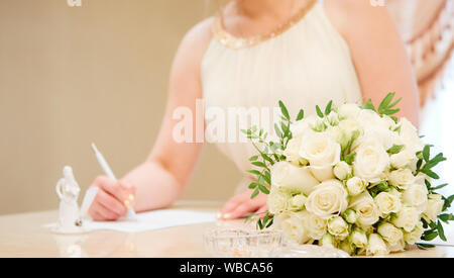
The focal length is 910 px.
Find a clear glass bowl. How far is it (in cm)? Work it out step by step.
Pixel: (242, 243)
Edge pixels: (204, 243), (282, 242)
Apparent size = √((282 − 204)² + (243 − 242)²) = 78 px
Real size ≈ 10.0 cm
Distance = focal length × real size ÷ apparent size = 910 × 10.0 ÷ 78 = 116.7 cm
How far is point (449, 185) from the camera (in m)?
1.826
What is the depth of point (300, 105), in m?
1.691
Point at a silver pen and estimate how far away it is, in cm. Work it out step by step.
Pixel: (113, 177)
Edge pixels: (92, 143), (136, 218)
Apparent size = √((136 − 92)² + (218 − 143)²) = 87 px
Real size ≈ 14.9 cm
Distance = focal length × real size ÷ apparent size = 910 × 14.9 ÷ 87 = 155.9 cm
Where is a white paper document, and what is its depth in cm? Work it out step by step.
Pixel: (151, 221)
Edge pixels: (44, 225), (214, 215)
Apparent size = √((214 − 44)² + (225 − 215)²) = 170 px
Real size ≈ 29.4 cm
Distance = focal length × real size ÷ apparent size = 910 × 29.4 ÷ 170 = 157.4 cm
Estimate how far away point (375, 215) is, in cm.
115.0
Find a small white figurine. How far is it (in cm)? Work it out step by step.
Pixel: (68, 204)
Edge pixels: (67, 166), (69, 233)
Apparent size = √((69 − 67)² + (233 − 166)²) = 67 px
Real size ≈ 10.5 cm
Distance = focal length × real size ÷ apparent size = 910 × 10.5 ÷ 67 = 142.6 cm
